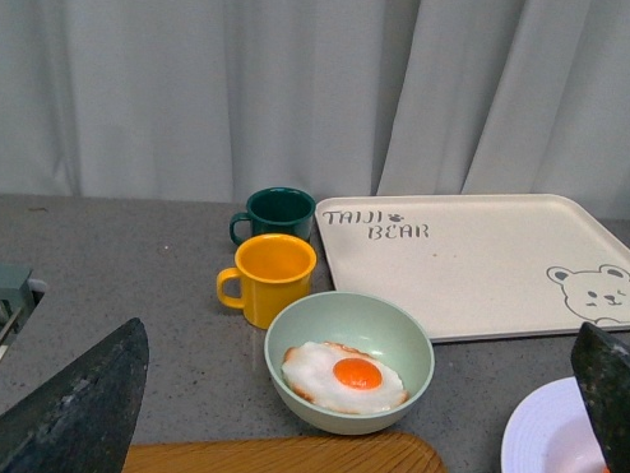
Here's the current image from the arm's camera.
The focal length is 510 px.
How far off is the surface at (x=390, y=116) from whoever took this picture?
Options: 94.1cm | 64.4cm | 44.1cm
64.4cm
Which is the far one, the surface at (x=611, y=381) or the surface at (x=508, y=256)?
Options: the surface at (x=508, y=256) | the surface at (x=611, y=381)
the surface at (x=508, y=256)
Next, the distance between the surface at (x=329, y=249) and the surface at (x=105, y=52).
Options: 34.7cm | 55.4cm | 21.7cm
34.7cm
Please give distance of the surface at (x=392, y=17) from the surface at (x=611, y=381).
Options: 56.3cm | 93.8cm | 156.2cm | 260.2cm
56.3cm
Does the surface at (x=366, y=276) sit beyond the 100cm mark from the camera?
Options: No | Yes
No
Where along the depth axis is the surface at (x=392, y=17), counting from the camera?
Options: 20.0cm | 57.8cm | 34.0cm | 98.2cm
57.8cm
